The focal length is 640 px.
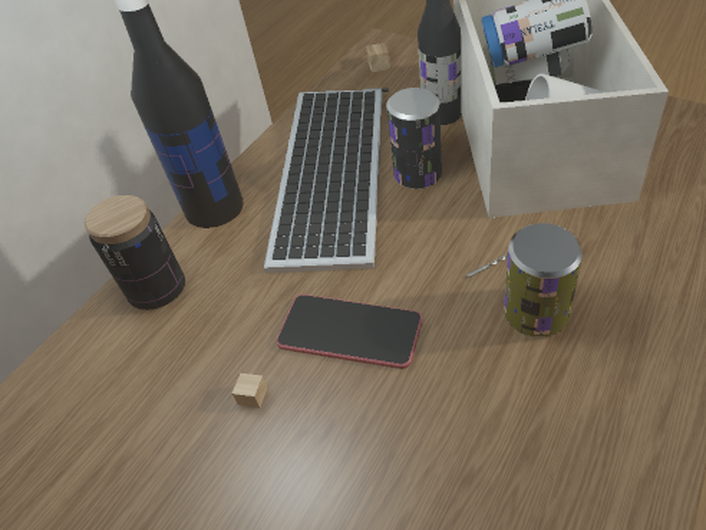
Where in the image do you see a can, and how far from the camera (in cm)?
(541, 279), 60.1 cm

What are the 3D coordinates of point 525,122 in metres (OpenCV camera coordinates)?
(0.194, -0.160, 0.692)

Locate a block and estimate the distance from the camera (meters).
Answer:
(250, 389), 0.662 meters

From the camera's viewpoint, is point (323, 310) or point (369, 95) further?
point (369, 95)

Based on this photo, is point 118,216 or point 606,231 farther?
point 606,231

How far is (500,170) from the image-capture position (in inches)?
29.30

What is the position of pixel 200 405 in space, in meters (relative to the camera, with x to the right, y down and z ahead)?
(-0.152, 0.142, 0.686)

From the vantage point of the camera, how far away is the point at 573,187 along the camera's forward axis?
0.769 m

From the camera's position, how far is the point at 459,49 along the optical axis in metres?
0.862

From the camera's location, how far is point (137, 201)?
2.331 ft

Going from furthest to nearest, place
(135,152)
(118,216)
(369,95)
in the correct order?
(135,152)
(369,95)
(118,216)

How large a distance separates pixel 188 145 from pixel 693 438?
0.620 metres

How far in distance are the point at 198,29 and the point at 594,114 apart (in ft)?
2.709

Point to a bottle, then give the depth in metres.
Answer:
(439, 43), 0.838 metres

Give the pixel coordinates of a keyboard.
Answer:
(329, 184)

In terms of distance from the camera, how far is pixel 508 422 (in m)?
0.622

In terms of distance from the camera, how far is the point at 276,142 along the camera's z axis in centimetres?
95.6

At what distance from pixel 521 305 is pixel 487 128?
0.221 m

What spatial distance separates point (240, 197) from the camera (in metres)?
0.864

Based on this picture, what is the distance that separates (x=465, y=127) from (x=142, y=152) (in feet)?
2.023

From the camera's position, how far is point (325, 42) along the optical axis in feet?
7.695
